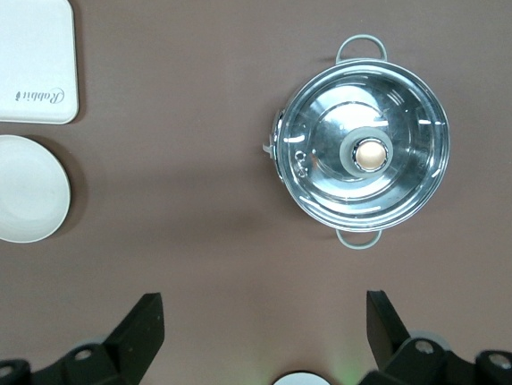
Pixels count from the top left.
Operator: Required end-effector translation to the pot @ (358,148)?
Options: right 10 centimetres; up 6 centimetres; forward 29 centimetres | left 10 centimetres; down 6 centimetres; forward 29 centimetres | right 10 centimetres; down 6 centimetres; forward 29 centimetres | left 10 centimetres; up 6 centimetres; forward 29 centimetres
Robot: right 10 centimetres; up 6 centimetres; forward 29 centimetres
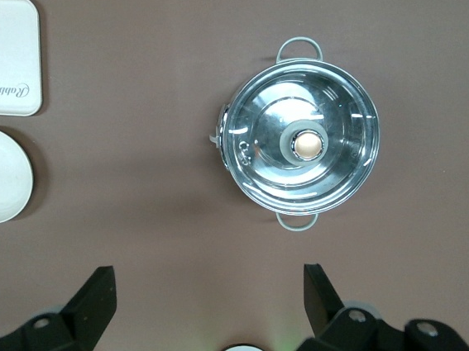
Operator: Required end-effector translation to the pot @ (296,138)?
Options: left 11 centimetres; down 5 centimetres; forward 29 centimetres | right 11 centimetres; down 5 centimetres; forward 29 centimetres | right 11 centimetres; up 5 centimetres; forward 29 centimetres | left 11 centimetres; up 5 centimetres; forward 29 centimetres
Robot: right 11 centimetres; up 5 centimetres; forward 29 centimetres
